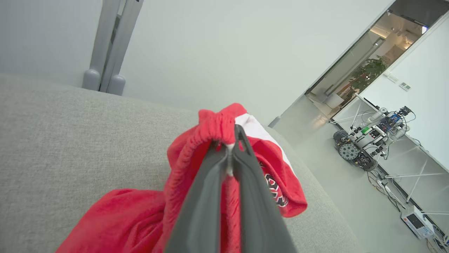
Operator: Would a 40 centimetres slot accommodate the small wheel at column 348, row 151 widthwise? Write 1 for yes and 0 for no.
Robot: 1
Operator: Is the red garment nearer the camera than the small wheel at column 348, row 151, or is it the reverse?
Robot: the red garment
